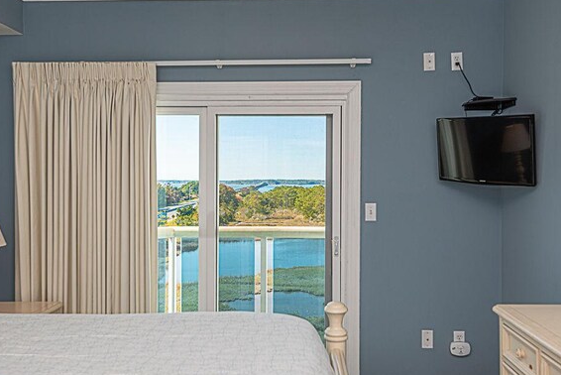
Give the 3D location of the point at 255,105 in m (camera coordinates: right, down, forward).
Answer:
(-0.16, -0.53, 4.12)

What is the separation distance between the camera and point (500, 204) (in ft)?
13.2

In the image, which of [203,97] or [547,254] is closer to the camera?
[547,254]

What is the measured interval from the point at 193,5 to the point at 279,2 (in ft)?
1.79

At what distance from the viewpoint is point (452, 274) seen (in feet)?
13.4

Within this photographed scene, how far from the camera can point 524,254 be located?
3.63 m

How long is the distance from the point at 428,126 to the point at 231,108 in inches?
49.6

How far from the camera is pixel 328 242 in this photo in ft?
13.8

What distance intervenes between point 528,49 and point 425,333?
183 centimetres

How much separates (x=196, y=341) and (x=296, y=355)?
40 centimetres

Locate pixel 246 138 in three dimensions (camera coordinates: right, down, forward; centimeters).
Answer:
(-22, -32, 421)

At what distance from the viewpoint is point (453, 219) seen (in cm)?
407

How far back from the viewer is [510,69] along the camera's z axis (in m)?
3.85

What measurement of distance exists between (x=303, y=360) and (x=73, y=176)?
7.92 feet

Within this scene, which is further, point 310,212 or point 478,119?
point 310,212

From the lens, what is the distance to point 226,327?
258cm

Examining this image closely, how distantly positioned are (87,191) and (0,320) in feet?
4.65

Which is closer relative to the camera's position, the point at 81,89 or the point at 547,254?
the point at 547,254

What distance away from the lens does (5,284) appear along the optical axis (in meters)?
4.17

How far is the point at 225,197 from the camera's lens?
4221mm

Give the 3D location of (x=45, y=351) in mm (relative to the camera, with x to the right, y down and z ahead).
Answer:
(-841, 586, 2287)
